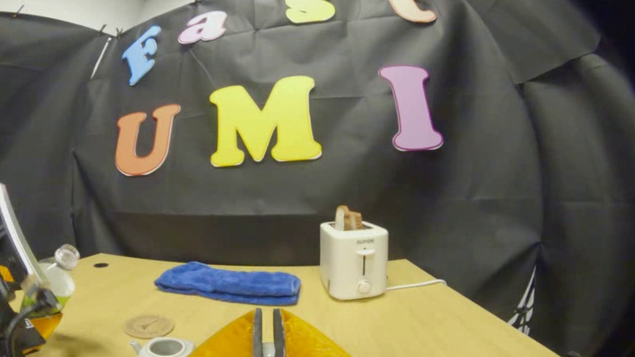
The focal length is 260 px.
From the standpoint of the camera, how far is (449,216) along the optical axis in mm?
668

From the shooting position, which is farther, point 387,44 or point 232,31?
point 232,31

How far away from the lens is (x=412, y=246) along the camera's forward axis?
2.293ft

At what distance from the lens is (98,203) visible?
0.759 m

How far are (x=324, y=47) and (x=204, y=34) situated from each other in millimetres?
550

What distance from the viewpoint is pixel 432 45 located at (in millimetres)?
704

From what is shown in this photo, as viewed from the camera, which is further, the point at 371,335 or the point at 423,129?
the point at 423,129

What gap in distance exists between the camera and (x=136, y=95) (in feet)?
2.825

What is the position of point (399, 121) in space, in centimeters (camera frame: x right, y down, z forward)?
(24.0, -18.5, 69.5)

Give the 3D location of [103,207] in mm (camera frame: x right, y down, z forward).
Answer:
(-834, 117, 749)

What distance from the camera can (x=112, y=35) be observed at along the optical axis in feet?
3.135

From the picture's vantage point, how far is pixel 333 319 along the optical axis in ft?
1.268

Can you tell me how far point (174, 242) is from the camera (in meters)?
0.720

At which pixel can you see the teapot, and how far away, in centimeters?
[165, 350], 18.1 centimeters

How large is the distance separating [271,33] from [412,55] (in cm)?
53.1

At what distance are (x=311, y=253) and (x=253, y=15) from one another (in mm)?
1084

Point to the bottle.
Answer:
(58, 273)

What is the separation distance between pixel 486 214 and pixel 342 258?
19.34 inches
